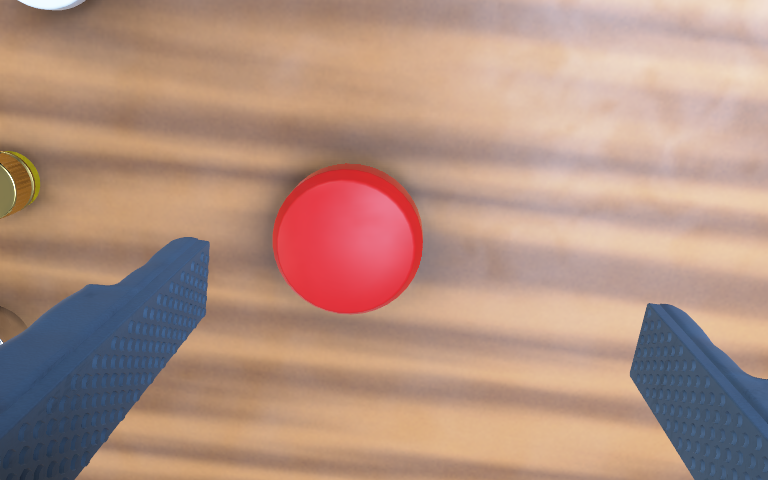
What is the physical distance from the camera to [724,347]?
1.274 ft

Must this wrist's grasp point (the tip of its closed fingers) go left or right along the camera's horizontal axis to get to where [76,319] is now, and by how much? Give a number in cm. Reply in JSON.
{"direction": "left", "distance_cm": 7.4}

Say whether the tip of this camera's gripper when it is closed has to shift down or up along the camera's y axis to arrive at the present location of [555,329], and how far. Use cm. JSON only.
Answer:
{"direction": "down", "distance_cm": 3.0}

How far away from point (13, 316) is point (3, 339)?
22 mm

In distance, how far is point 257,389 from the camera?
0.410 metres

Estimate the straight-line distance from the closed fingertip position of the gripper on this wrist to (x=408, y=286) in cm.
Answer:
18.1

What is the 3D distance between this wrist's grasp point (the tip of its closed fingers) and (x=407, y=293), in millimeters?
182

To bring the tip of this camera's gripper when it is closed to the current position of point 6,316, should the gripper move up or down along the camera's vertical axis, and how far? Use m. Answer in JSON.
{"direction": "down", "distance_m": 0.023}

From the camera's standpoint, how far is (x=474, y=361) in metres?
0.398

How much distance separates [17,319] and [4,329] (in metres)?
0.014

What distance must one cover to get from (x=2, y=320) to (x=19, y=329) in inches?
0.42

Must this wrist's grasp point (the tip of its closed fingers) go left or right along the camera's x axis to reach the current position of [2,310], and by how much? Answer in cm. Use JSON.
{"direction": "left", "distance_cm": 23.1}

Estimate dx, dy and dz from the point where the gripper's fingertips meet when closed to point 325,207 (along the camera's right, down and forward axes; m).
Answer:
(-0.039, -0.036, 0.124)

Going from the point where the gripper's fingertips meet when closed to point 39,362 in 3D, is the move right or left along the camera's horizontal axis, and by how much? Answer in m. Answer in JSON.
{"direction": "left", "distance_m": 0.072}

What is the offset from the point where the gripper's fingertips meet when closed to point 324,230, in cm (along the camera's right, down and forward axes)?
(-4.0, -2.5, 12.6)

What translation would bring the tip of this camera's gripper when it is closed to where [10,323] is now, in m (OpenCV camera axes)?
(-0.224, 0.027, 0.188)

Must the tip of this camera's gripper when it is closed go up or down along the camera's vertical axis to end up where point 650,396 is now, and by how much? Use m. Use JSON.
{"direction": "down", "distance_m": 0.022}

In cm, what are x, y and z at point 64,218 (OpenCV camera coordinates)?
(-17.8, -1.2, 38.6)

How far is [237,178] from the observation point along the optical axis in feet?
1.232

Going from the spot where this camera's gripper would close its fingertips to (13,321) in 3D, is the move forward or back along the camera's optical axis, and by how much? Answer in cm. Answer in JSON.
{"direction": "forward", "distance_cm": 19.1}
